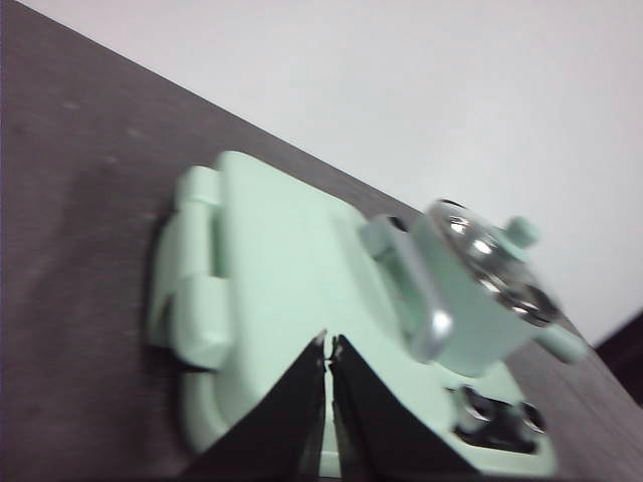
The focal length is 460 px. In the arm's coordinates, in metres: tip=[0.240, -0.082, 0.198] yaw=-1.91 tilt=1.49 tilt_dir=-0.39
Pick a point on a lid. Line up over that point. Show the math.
Lid: pixel (505, 255)
Where the gripper would land: below the picture
Gap right in the picture ≈ 0.202 m
Gap up in the picture ≈ 0.278 m
Picture right, in the arm's axes = (cos(yaw), sin(yaw)) = (cos(-1.91), sin(-1.91)) = (-0.333, -0.943)
Picture up, in the arm's axes = (-sin(yaw), cos(yaw)) = (0.943, -0.333)
Move = gap right × picture right + gap up × picture up = 0.202 × (-0.333, -0.943) + 0.278 × (0.943, -0.333) = (0.195, -0.283) m
Goal = tip + move = (0.240, -0.082) + (0.195, -0.283) = (0.435, -0.365) m
Distance to move = √(0.195² + (-0.283)²) = 0.344 m
Already lined up (within 0.02 m)? 0.344 ≥ 0.02, so no
